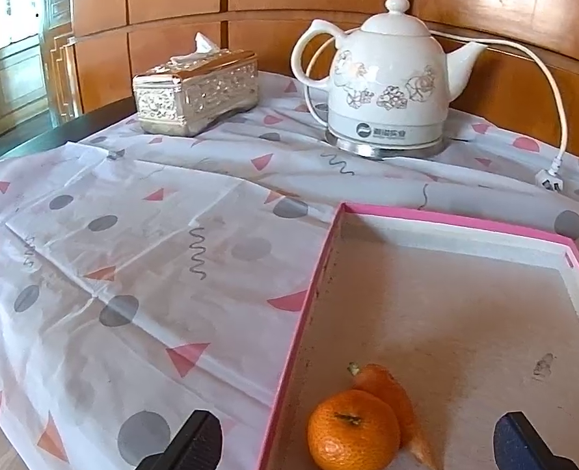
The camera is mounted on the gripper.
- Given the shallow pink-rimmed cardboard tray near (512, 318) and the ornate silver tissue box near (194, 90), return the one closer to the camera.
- The shallow pink-rimmed cardboard tray is closest.
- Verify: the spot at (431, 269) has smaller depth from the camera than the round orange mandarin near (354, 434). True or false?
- False.
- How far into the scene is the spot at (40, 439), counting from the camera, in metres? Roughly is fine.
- I'd say 0.19 m.
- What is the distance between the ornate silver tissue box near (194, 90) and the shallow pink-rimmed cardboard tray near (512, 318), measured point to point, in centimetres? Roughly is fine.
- About 48 cm, straight-line.
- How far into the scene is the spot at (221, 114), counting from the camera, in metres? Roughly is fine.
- The depth is 0.58 m.
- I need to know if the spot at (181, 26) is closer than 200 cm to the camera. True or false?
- True.
